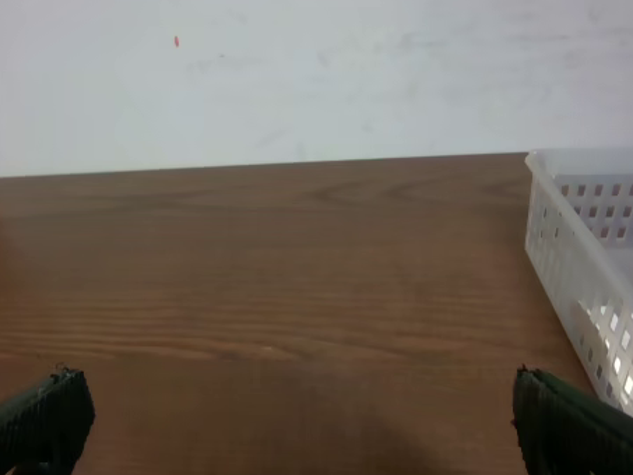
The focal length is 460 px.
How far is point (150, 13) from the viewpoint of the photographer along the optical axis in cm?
52.5

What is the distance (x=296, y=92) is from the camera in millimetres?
569

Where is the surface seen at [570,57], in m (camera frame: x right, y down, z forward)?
(0.296, -0.210, 0.536)

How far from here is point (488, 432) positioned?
26.7cm

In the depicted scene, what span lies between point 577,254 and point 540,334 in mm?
69

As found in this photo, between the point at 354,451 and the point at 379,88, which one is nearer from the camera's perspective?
the point at 354,451

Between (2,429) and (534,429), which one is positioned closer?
(2,429)

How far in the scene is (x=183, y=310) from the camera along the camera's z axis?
0.37 metres

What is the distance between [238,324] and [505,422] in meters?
0.20

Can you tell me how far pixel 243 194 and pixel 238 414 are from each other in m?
0.31

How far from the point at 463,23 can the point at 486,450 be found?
454 millimetres

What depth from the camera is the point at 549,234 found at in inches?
13.57

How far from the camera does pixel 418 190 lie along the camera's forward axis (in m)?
0.53

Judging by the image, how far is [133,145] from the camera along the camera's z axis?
0.61 m

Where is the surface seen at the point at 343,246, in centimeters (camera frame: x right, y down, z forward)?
(2.5, 0.9, 44.1)

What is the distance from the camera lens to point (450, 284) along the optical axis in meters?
0.38

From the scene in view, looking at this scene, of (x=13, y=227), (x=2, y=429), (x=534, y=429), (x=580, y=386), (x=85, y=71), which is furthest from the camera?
(x=85, y=71)

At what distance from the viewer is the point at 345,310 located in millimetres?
362

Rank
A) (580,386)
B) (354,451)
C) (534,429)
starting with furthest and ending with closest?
1. (580,386)
2. (354,451)
3. (534,429)

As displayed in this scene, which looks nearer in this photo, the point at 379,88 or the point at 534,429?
the point at 534,429

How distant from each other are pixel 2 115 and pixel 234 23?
0.35 m

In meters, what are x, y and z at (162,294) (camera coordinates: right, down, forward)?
(-0.136, 0.050, 0.395)

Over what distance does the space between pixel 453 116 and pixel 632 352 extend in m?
0.40
